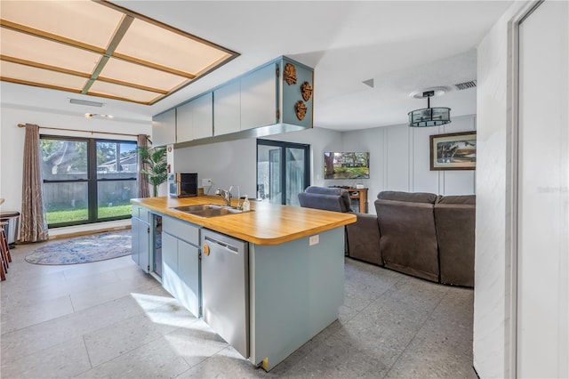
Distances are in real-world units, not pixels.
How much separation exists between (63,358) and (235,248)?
56.2 inches

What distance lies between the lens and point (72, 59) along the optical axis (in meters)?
2.31

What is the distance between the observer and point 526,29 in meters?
1.29

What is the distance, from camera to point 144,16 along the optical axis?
1.65 m

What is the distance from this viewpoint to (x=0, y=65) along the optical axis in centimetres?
246

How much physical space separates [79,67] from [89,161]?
3424mm

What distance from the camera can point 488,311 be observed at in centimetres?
156

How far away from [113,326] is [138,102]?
2.83 meters

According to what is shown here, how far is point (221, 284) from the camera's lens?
1.85 m

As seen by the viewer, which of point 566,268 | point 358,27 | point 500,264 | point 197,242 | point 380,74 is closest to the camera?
point 566,268

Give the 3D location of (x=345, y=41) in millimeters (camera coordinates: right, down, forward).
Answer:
(454, -1104, 1947)

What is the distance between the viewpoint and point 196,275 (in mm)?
2168

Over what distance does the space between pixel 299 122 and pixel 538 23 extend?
1569mm

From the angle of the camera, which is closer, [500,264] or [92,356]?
[500,264]

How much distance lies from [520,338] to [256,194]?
4.66m

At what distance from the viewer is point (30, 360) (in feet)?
5.82

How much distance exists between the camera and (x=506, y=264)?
1.39 m

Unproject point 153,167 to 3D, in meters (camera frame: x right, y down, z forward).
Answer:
(-2.65, -0.44, 5.27)

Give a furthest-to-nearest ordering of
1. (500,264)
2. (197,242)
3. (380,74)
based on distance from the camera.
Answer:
(380,74)
(197,242)
(500,264)

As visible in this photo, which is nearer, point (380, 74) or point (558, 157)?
point (558, 157)

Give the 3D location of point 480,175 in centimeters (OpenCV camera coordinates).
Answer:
(124, -9, 166)

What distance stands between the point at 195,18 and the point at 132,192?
5.20 m

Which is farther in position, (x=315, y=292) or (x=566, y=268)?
(x=315, y=292)
